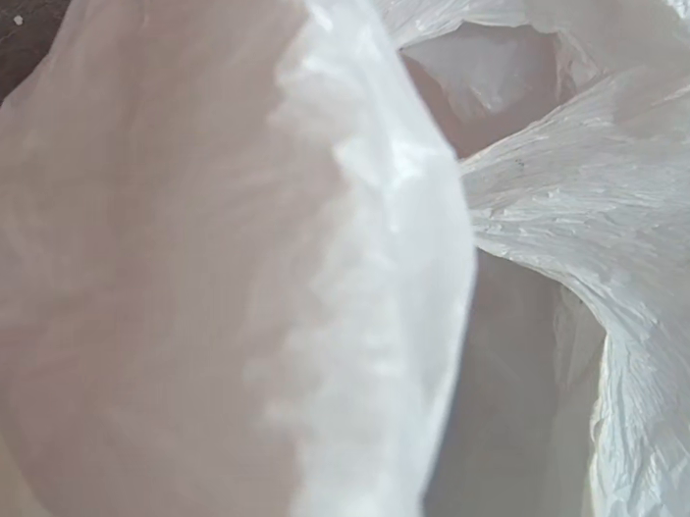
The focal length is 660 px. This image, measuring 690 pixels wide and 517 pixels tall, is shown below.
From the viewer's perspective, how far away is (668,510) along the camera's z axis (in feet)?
0.505

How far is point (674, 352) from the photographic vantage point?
0.543 feet

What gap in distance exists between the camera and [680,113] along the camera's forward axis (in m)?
0.159

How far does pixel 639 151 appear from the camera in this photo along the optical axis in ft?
0.507

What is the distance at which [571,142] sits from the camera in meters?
0.147

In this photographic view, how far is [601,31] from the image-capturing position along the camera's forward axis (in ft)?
0.503

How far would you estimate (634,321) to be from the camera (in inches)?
6.41
